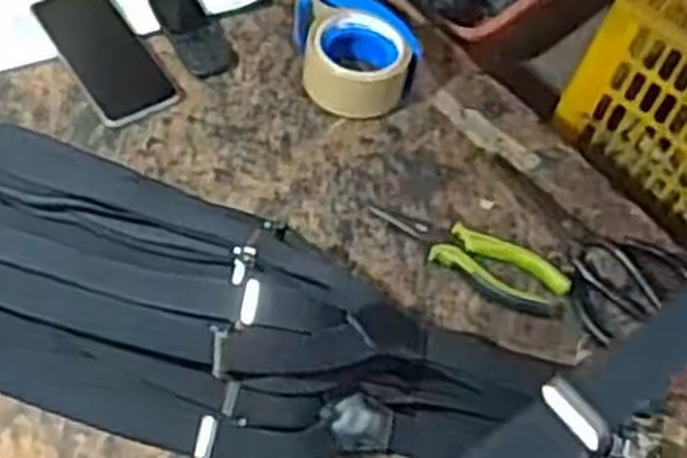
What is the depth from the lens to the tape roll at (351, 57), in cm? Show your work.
Edge pixels: (301, 64), (413, 64)
True size across the line of sight ≈ 10.5 cm
Apparent size = 413 − 301 = 112 px
Focal length ≈ 990 px
Distance = focal length × true size / apparent size = 990 × 10.5 / 112 = 92.8 cm
